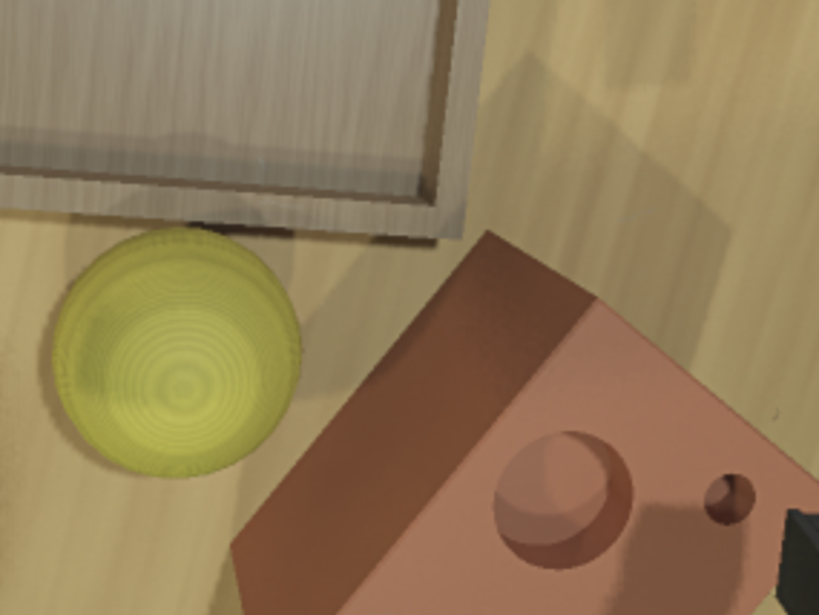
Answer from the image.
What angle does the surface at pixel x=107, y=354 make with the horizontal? 37°
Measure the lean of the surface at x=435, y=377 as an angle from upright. 0°
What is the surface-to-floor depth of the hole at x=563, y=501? 8 millimetres
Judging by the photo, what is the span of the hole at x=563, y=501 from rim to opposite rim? 21 millimetres
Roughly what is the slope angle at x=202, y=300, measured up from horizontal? 39°
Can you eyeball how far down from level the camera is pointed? 71°
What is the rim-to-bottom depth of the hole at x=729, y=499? 7 millimetres
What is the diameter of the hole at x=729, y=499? 8 millimetres
